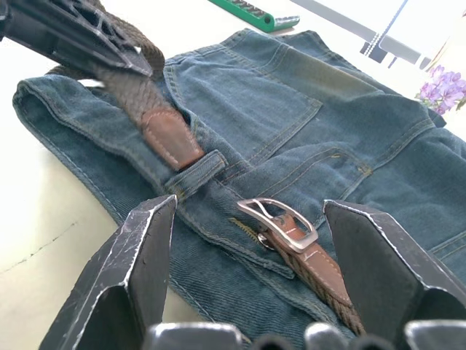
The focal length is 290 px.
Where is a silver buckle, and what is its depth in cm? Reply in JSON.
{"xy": [298, 246], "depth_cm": 15.4}
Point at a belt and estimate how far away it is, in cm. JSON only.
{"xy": [282, 235], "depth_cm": 15.6}
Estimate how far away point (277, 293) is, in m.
0.140
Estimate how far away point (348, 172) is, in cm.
24.0
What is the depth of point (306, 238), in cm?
16.1
